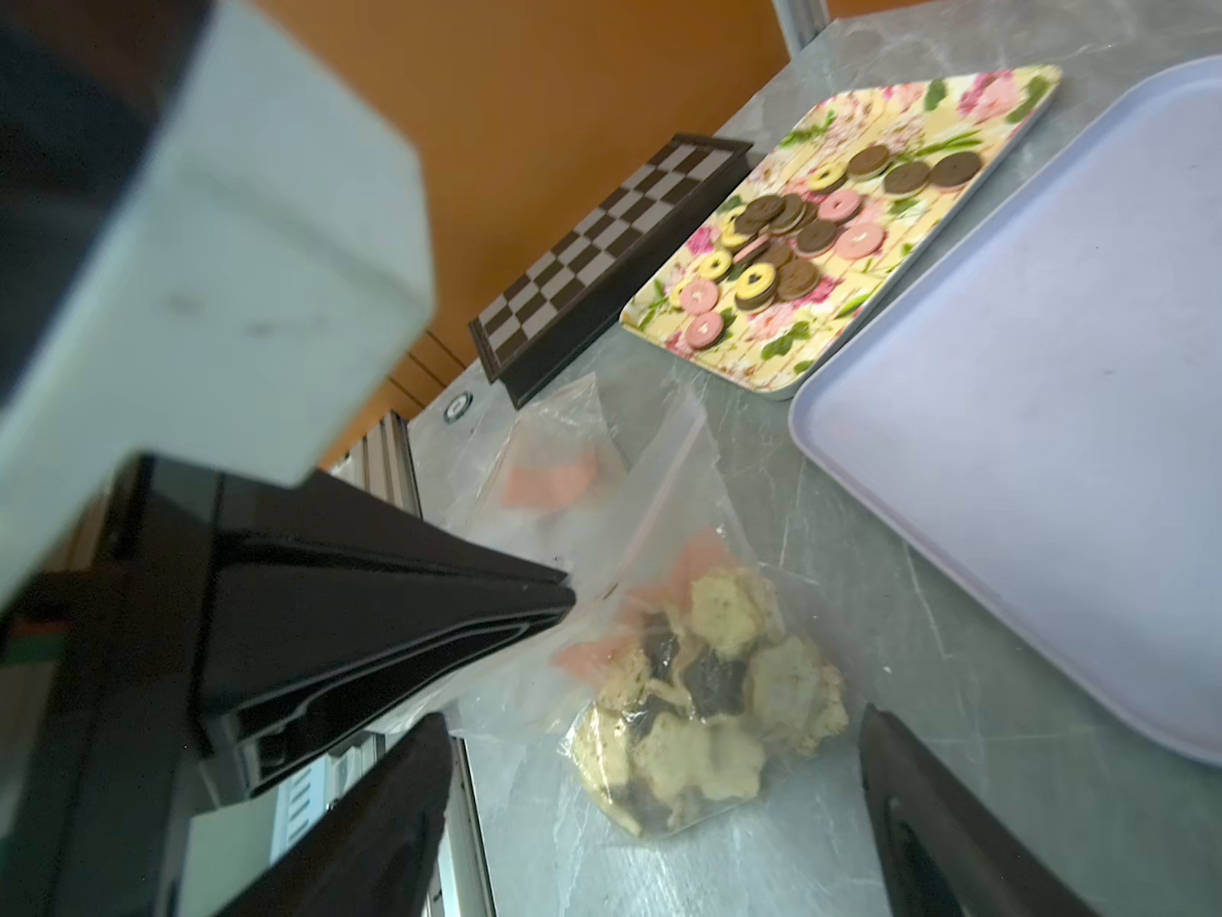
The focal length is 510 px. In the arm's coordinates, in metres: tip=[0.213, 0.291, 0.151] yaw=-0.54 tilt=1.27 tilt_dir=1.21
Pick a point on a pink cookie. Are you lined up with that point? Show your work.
Pink cookie: pixel (863, 237)
Going straight down, the gripper lands at: (851, 854)
Gap right in the image ≈ 0.092 m
Gap up in the image ≈ 0.325 m
Image right, in the arm's axes = (cos(yaw), sin(yaw)) = (cos(-0.54), sin(-0.54)) = (0.858, -0.514)
Image up, in the arm's axes = (-sin(yaw), cos(yaw)) = (0.514, 0.858)
Move = gap right × image right + gap up × image up = 0.092 × (0.858, -0.514) + 0.325 × (0.514, 0.858) = (0.246, 0.232) m
Goal = tip + move = (0.213, 0.291) + (0.246, 0.232) = (0.459, 0.523) m
Distance to move = √(0.246² + 0.232²) = 0.338 m
Lined up (within 0.02 m)? 0.338 ≥ 0.02, so no
